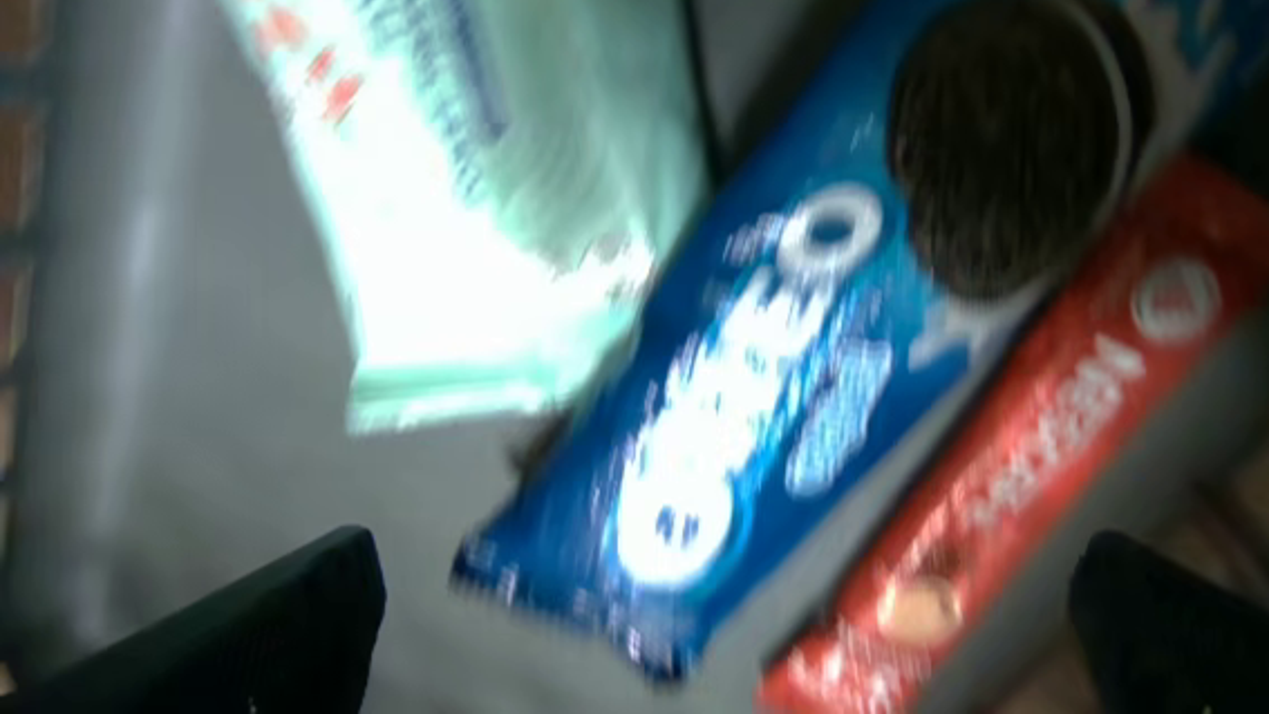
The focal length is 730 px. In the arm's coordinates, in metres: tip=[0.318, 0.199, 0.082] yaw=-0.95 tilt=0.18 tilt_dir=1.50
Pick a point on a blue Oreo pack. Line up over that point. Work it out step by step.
Blue Oreo pack: at (809, 345)
Going straight down, the gripper lands at: (744, 439)
Offset right in the picture ≈ 0.011 m
Offset up in the picture ≈ 0.018 m
Picture right, in the arm's axes = (cos(yaw), sin(yaw)) = (cos(-0.95), sin(-0.95)) = (0.582, -0.813)
Picture up, in the arm's axes = (-sin(yaw), cos(yaw)) = (0.813, 0.582)
Move = offset right · picture right + offset up · picture up = 0.011 · (0.582, -0.813) + 0.018 · (0.813, 0.582) = (0.021, 0.002) m
Target = tip + move = (0.318, 0.199) + (0.021, 0.002) = (0.339, 0.201) m
Distance to move = √(0.021² + 0.002²) = 0.021 m
Lined up before the move (within 0.02 m)? 0.021 ≥ 0.02, so no
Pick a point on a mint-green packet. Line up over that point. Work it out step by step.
Mint-green packet: at (464, 34)
Going straight down, the gripper lands at: (744, 439)
Offset right in the picture ≈ -0.046 m
Offset up in the picture ≈ 0.066 m
Picture right, in the arm's axes = (cos(yaw), sin(yaw)) = (cos(-0.95), sin(-0.95)) = (0.582, -0.813)
Picture up, in the arm's axes = (-sin(yaw), cos(yaw)) = (0.813, 0.582)
Move = offset right · picture right + offset up · picture up = -0.046 · (0.582, -0.813) + 0.066 · (0.813, 0.582) = (0.027, 0.076) m
Target = tip + move = (0.318, 0.199) + (0.027, 0.076) = (0.345, 0.275) m
Distance to move = √(0.027² + 0.076²) = 0.081 m
Lined up before the move (within 0.02 m)? 0.081 ≥ 0.02, so no
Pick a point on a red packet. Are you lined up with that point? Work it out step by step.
Red packet: at (1200, 247)
Going straight down, the gripper lands at: (744, 439)
Offset right in the picture ≈ 0.074 m
Offset up in the picture ≈ 0.034 m
Picture right, in the arm's axes = (cos(yaw), sin(yaw)) = (cos(-0.95), sin(-0.95)) = (0.582, -0.813)
Picture up, in the arm's axes = (-sin(yaw), cos(yaw)) = (0.813, 0.582)
Move = offset right · picture right + offset up · picture up = 0.074 · (0.582, -0.813) + 0.034 · (0.813, 0.582) = (0.071, -0.040) m
Target = tip + move = (0.318, 0.199) + (0.071, -0.040) = (0.389, 0.159) m
Distance to move = √(0.071² + (-0.040)²) = 0.081 m
Lined up (within 0.02 m)? 0.081 ≥ 0.02, so no
